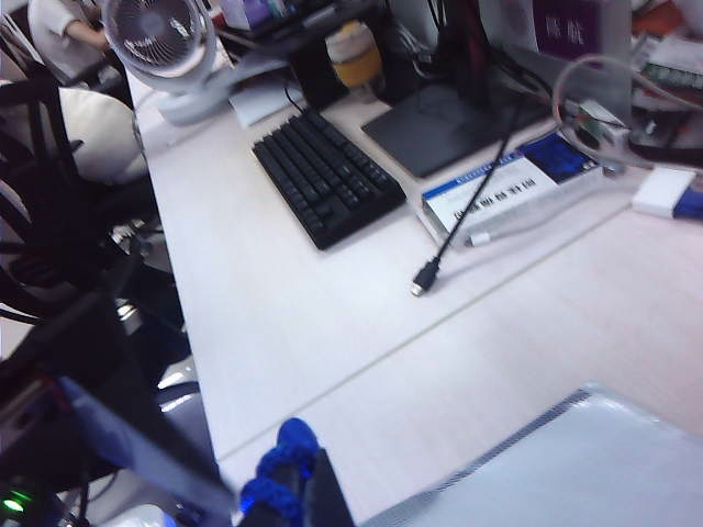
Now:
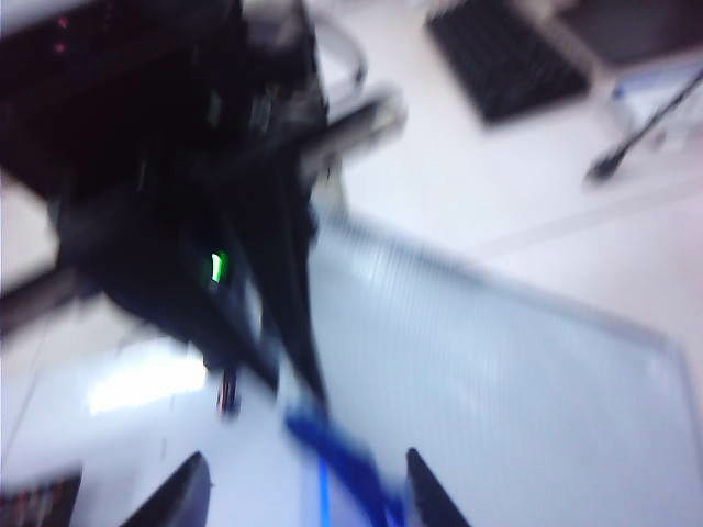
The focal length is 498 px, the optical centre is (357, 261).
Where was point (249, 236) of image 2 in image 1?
moved
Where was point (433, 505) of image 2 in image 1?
on the gripper
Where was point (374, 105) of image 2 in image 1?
moved
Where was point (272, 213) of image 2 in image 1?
moved
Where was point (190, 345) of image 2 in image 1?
moved
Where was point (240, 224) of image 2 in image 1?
moved
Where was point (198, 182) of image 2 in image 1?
moved
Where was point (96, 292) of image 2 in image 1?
moved
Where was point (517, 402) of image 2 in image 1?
out of view
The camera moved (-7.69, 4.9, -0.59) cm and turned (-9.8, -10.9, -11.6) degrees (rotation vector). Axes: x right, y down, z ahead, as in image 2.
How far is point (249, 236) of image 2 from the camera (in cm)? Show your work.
Same point in image 1: it moved, so can't triangulate
Depth ≈ 16.3 cm
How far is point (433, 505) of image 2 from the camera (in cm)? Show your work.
Same point in image 1: it moves with the camera, so can't triangulate
Depth ≈ 8.2 cm
